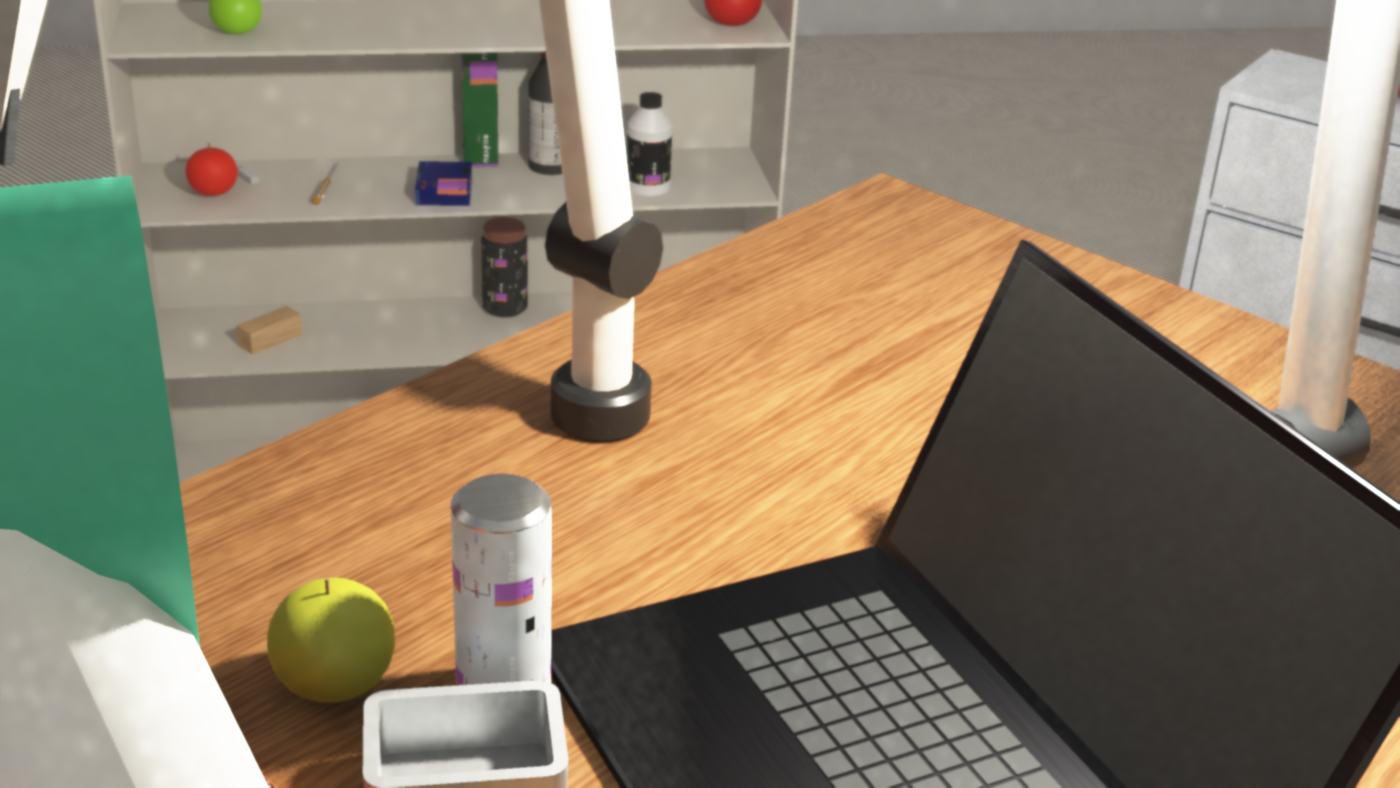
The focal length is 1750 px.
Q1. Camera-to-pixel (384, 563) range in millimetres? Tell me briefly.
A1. Close to 1096 mm.

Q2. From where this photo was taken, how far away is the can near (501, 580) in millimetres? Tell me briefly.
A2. Estimated at 923 mm.

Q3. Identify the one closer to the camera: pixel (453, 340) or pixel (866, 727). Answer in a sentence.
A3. Pixel (866, 727) is in front.

